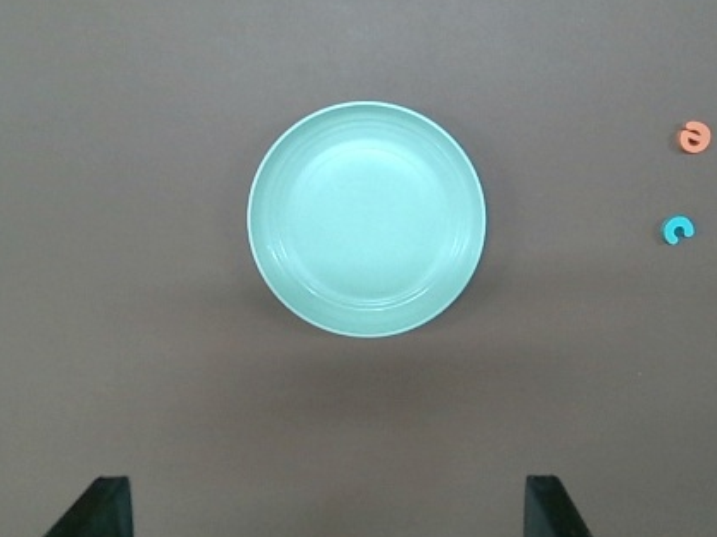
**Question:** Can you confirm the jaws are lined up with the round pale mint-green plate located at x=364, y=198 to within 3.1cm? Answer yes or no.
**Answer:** no

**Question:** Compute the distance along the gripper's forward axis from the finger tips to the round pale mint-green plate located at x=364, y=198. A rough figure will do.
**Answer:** 41cm

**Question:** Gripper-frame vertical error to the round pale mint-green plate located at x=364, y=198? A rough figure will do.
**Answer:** 6cm up

